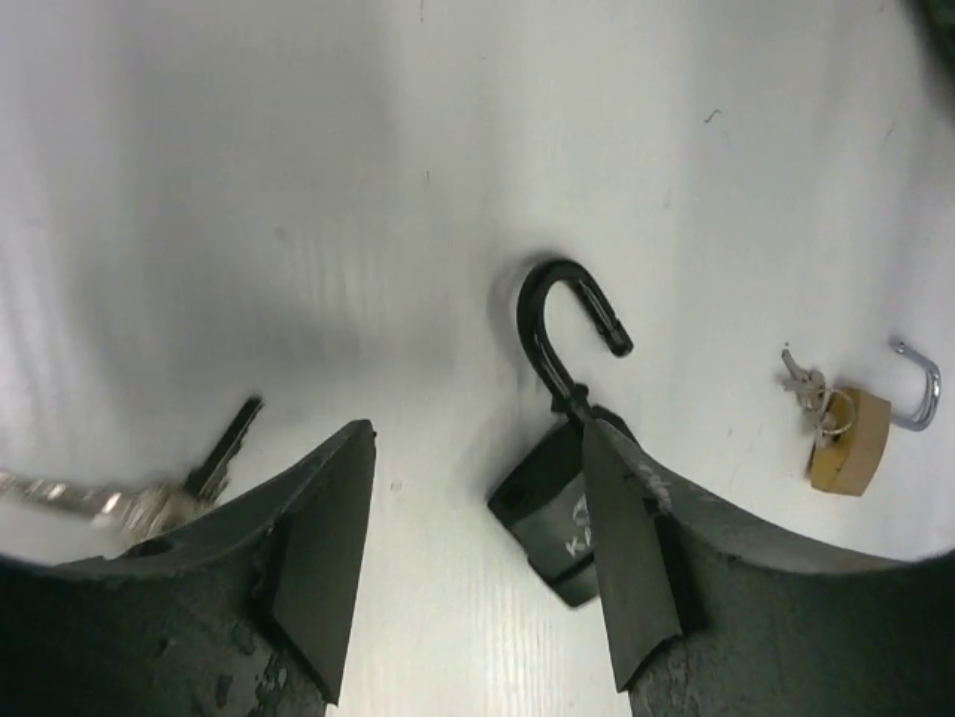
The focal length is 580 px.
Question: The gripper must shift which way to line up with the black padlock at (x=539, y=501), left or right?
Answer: Right.

